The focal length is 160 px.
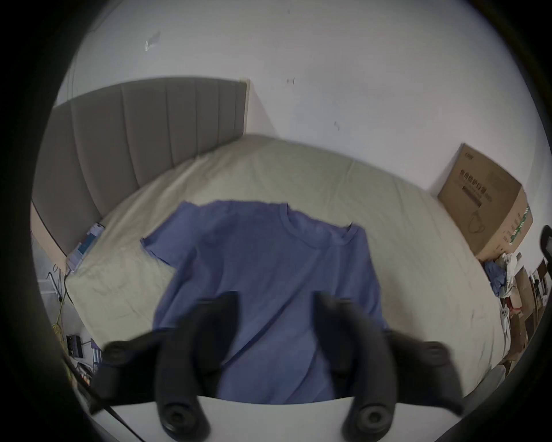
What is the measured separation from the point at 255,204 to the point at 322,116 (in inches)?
32.05

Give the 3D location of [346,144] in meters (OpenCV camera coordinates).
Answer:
(0.444, -0.492, 0.900)

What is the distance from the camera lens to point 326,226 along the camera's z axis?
37.6cm

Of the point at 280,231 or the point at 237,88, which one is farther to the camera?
the point at 237,88

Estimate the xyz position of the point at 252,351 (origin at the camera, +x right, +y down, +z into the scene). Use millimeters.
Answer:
(-31, 171, 169)

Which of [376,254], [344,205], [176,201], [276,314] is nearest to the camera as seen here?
[276,314]

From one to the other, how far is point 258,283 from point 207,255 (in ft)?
0.330

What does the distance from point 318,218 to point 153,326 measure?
1.333 feet

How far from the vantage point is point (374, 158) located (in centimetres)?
89.1

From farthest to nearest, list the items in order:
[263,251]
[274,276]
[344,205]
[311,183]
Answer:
[311,183] > [344,205] > [263,251] > [274,276]

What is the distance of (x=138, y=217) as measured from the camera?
0.310 meters

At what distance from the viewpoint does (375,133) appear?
0.792 meters

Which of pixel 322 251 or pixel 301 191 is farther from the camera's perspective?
pixel 301 191

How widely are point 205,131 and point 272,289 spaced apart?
2.317ft

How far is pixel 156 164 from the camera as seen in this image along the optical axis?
43.9 centimetres

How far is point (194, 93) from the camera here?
45.5 centimetres

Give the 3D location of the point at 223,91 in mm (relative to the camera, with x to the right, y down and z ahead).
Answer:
(-259, -635, 600)

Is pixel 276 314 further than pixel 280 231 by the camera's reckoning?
No

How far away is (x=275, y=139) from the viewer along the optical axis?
36.91 inches

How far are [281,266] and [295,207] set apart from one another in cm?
18.6

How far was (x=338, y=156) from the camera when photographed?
857 millimetres

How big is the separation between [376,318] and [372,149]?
100.2 cm

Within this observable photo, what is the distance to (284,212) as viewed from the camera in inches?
15.48
